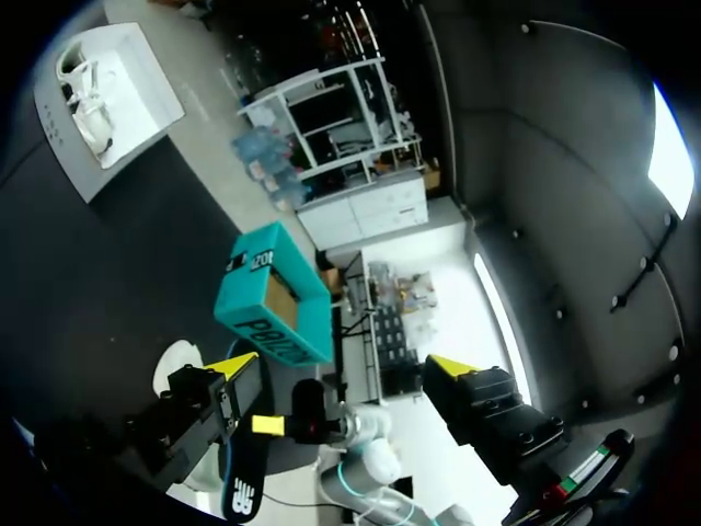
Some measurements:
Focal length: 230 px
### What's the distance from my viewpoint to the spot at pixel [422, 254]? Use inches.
155.3 in

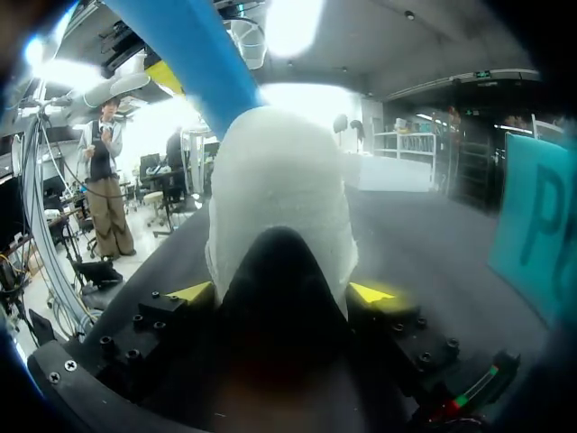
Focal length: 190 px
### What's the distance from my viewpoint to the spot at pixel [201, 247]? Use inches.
8.2 in

